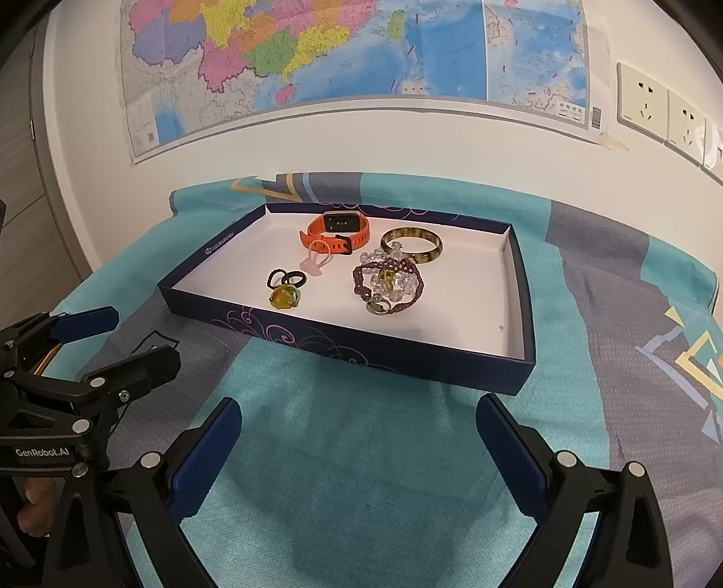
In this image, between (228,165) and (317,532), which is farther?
(228,165)

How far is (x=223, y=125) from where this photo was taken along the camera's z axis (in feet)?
1.323

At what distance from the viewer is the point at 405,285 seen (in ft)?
0.749

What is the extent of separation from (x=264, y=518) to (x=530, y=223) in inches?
15.40

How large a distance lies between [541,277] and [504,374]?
149 millimetres

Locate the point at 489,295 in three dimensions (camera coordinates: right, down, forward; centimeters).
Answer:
(10.6, 0.0, 22.4)

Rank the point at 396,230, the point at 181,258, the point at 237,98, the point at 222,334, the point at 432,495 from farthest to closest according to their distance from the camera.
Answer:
the point at 237,98, the point at 181,258, the point at 396,230, the point at 222,334, the point at 432,495

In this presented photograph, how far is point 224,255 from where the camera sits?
29.2 centimetres

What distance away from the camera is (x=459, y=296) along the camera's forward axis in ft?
0.738

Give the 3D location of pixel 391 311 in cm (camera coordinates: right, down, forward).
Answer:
(2.2, 1.2, 21.2)

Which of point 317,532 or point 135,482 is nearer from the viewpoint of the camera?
point 135,482

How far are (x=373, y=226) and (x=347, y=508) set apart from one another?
0.271 m

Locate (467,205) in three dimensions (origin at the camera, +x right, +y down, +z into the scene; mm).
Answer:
(134, -114, 339)

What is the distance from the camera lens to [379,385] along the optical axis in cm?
16.5

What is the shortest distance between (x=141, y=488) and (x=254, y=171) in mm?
493

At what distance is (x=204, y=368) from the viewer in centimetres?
18.1

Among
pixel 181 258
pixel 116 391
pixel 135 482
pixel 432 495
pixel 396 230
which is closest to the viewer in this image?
pixel 135 482

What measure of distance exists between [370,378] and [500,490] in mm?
100

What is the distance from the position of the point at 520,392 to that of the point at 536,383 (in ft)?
0.049

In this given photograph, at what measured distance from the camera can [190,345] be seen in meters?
0.200

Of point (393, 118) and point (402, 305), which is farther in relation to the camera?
point (393, 118)

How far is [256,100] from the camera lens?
1.188 ft

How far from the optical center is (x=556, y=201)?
0.299m
